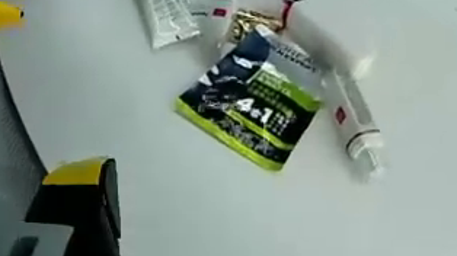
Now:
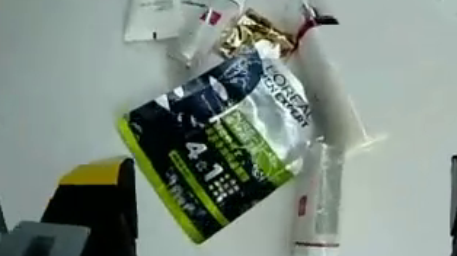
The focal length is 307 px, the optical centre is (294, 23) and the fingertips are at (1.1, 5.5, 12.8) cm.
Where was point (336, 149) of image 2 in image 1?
[345, 73]
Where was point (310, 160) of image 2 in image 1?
[329, 88]
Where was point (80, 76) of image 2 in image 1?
[124, 83]
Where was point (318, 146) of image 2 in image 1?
[330, 78]
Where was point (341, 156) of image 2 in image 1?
[351, 76]
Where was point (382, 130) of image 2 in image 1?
[372, 48]
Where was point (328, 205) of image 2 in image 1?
[359, 105]
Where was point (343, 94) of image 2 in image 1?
[333, 37]
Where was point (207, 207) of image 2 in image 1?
[272, 141]
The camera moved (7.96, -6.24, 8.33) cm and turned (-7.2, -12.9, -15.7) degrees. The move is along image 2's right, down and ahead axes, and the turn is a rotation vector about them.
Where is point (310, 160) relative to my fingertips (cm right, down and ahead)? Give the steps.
In image 1: (329, 88)
Lens distortion: too large to triangulate
Estimated depth ~ 21.3 cm
Right of the camera ~ 1.2 cm
Down from the camera ~ 10.2 cm
From the fingertips = (right, down, depth) - fingertips = (1.2, 10.2, 21.3) - (1.1, 5.5, 12.8) = (0.1, 4.7, 8.5) cm
Between the fingers? no
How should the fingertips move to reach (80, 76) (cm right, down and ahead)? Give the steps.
In image 1: (124, 83)
Lens distortion: too large to triangulate
Estimated depth ~ 22.2 cm
Right of the camera ~ -19.0 cm
Down from the camera ~ 4.7 cm
From the fingertips = (right, down, depth) - fingertips = (-19.0, 4.7, 22.2) - (1.1, 5.5, 12.8) = (-20.1, -0.8, 9.4) cm
Between the fingers? no
